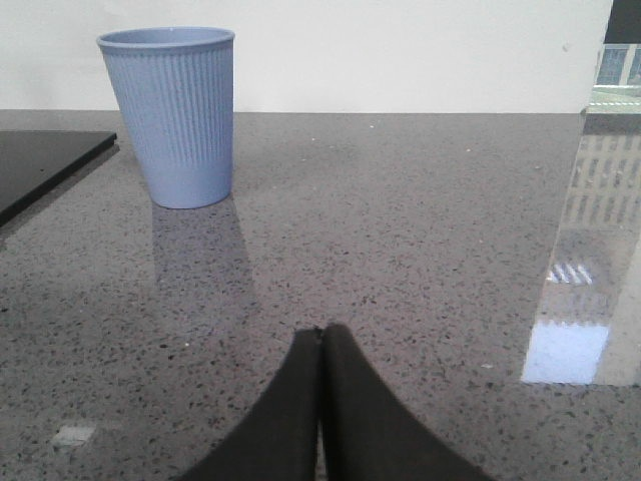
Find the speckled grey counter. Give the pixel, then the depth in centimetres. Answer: column 401, row 230, 30.5 centimeters
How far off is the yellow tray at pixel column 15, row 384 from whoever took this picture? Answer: not found
